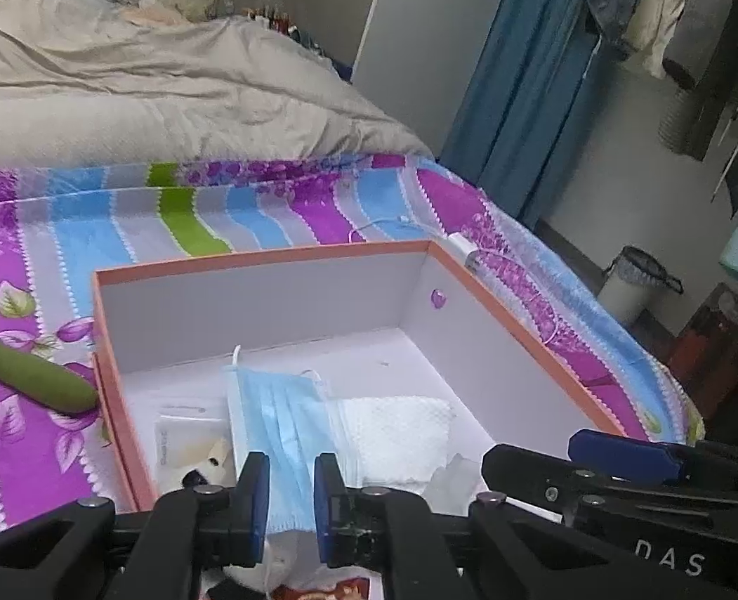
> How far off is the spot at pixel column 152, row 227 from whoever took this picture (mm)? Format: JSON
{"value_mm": 601}
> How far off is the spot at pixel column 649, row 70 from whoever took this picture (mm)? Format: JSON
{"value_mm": 1368}
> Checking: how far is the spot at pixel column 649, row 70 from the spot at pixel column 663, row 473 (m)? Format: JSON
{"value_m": 1.611}
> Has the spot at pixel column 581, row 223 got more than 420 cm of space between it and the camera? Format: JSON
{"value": false}
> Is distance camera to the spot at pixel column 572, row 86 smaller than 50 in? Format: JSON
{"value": false}
